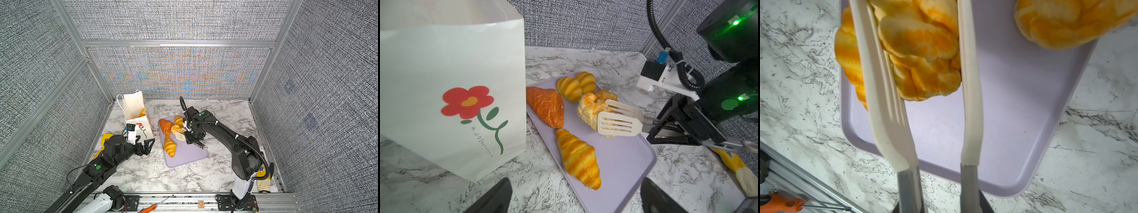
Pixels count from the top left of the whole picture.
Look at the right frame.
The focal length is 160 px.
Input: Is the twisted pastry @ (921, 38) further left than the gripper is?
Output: Yes
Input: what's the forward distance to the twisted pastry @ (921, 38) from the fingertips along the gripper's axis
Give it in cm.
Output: 2.1
